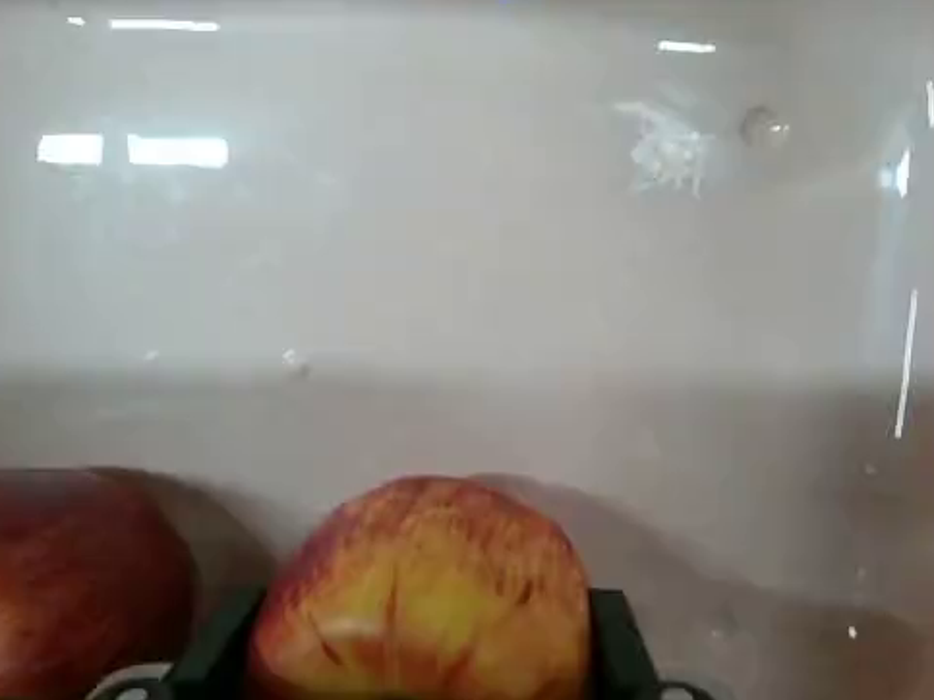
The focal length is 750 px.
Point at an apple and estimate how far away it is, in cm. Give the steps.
Pixel: (418, 648)
Edges: (250, 652), (588, 652)
Size in pixels = 588 - 250 = 338 px
Actual size ≈ 5.5 cm
Depth = focal length × actual size / size in pixels = 750 × 5.5 / 338 = 12.2 cm
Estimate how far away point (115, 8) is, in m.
0.166
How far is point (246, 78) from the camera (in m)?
0.167
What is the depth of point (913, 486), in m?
0.169
